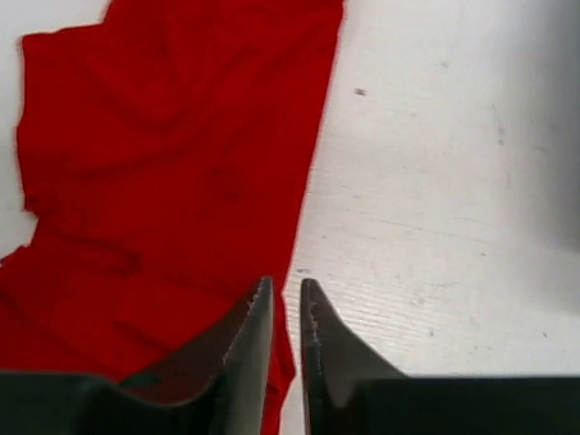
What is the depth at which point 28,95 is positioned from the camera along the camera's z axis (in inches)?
13.49

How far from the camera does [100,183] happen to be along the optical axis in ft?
1.07

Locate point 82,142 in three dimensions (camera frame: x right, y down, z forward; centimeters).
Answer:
(-13.5, -4.9, 33.2)

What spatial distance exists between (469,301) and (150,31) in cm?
29.1

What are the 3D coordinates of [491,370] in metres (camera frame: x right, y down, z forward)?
(0.136, 0.103, 0.329)

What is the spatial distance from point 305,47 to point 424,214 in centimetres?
14.7

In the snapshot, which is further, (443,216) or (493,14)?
(493,14)

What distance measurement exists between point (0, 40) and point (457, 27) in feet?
1.11

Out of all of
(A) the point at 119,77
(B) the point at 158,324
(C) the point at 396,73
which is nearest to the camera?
(B) the point at 158,324

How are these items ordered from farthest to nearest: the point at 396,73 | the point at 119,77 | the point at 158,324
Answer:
1. the point at 396,73
2. the point at 119,77
3. the point at 158,324

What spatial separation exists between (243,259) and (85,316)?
0.336 feet

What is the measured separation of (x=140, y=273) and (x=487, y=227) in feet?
0.79

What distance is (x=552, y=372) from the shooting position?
1.091 feet

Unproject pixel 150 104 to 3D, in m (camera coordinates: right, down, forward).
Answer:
(-0.093, -0.075, 0.340)

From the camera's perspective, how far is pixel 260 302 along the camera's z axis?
4.91 inches

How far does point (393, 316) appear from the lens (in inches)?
13.11

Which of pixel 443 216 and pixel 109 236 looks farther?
pixel 443 216

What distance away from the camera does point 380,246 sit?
0.34 meters

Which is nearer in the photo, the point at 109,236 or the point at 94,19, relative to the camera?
the point at 109,236

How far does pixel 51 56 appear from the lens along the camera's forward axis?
13.75 inches

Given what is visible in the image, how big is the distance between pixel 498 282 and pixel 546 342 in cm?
5.2

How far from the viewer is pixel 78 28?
356 millimetres

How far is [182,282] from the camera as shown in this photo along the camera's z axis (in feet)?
1.03
